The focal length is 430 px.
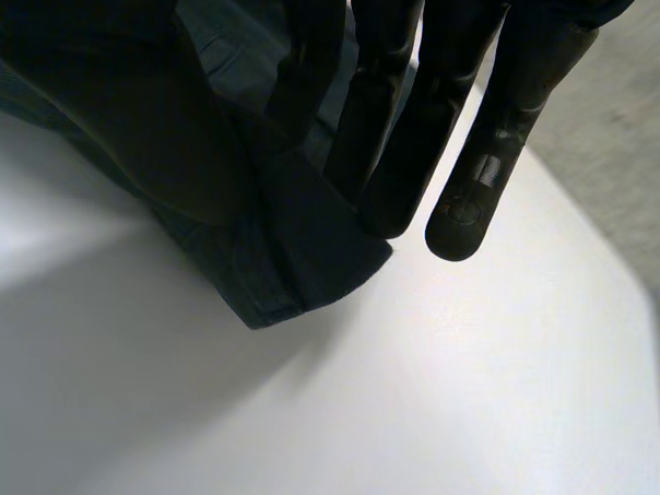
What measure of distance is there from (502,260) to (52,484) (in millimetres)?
346

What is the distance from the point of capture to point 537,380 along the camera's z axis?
316 millimetres

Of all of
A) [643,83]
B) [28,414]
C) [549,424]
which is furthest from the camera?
[643,83]

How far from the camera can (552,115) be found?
0.624 meters

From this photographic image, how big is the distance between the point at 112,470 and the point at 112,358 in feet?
0.113

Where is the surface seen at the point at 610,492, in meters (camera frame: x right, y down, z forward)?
(0.202, 0.177, 0.311)

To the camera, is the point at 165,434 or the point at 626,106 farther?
the point at 626,106

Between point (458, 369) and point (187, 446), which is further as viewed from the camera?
point (458, 369)

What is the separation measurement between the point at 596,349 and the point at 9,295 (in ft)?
1.496

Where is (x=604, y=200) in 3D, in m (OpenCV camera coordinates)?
(0.401, -0.068, 0.630)

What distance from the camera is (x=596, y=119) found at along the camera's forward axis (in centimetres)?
60.0

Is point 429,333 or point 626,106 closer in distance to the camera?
point 429,333

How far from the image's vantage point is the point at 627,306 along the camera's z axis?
0.540m

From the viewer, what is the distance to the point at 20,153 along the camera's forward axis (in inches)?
6.15

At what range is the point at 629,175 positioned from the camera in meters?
0.603

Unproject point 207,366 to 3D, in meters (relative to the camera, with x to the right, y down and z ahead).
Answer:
(-0.047, 0.045, 0.163)

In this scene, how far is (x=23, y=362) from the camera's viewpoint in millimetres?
128

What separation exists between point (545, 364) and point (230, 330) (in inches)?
10.57

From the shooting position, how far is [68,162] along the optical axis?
0.546 ft

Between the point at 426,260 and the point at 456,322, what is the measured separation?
0.149 ft

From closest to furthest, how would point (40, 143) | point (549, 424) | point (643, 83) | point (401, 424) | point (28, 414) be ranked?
1. point (28, 414)
2. point (40, 143)
3. point (401, 424)
4. point (549, 424)
5. point (643, 83)

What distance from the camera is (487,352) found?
29.2 cm

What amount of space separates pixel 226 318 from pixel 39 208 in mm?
80
